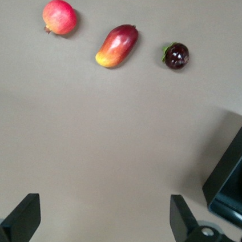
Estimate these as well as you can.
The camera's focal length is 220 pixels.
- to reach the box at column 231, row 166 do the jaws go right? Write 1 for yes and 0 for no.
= 1
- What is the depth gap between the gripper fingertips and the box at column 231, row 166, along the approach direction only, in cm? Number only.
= 32.4
